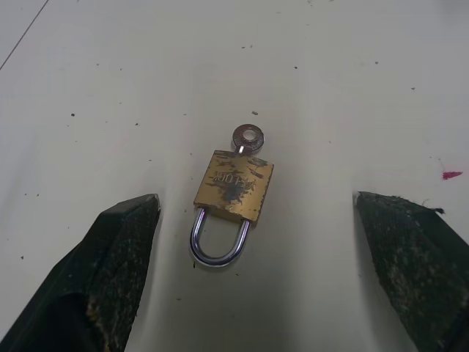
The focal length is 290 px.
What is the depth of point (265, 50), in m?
0.138
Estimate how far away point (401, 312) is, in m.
0.075
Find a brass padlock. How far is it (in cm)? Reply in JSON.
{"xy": [231, 192], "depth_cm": 10.0}
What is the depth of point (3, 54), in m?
0.164
